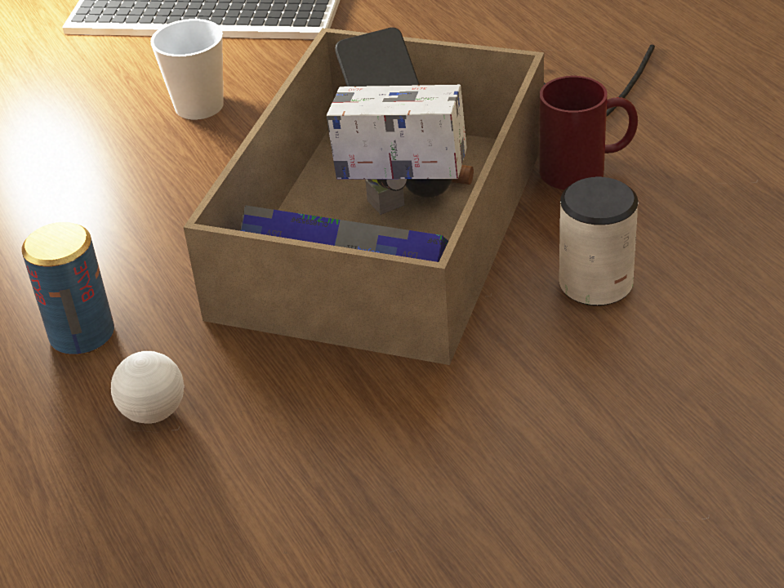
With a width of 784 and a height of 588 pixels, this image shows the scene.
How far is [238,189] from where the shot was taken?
1.42m

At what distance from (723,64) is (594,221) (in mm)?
492

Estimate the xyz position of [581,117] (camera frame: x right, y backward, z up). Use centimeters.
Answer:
(19.9, -146.8, 18.6)

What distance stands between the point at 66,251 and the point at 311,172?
36.2 cm

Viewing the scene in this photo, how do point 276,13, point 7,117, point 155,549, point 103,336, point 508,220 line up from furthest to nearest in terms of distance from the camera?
point 276,13, point 7,117, point 508,220, point 103,336, point 155,549

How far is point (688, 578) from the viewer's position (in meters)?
1.13

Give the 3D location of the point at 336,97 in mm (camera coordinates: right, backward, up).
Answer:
(-57, -1419, 200)

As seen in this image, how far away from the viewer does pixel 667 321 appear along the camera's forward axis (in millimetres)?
1361

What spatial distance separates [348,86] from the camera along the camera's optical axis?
143.5 centimetres

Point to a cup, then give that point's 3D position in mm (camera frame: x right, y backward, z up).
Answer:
(193,71), at (-233, -1634, 261)

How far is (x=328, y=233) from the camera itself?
136.2 cm

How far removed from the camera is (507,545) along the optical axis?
1165 millimetres

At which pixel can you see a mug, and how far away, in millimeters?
[578,131], 1480 millimeters

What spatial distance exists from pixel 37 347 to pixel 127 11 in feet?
2.10

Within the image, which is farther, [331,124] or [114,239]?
[114,239]

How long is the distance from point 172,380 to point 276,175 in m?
0.33

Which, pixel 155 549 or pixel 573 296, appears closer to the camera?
pixel 155 549

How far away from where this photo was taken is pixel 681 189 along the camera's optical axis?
1.52m

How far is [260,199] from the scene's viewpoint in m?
1.48
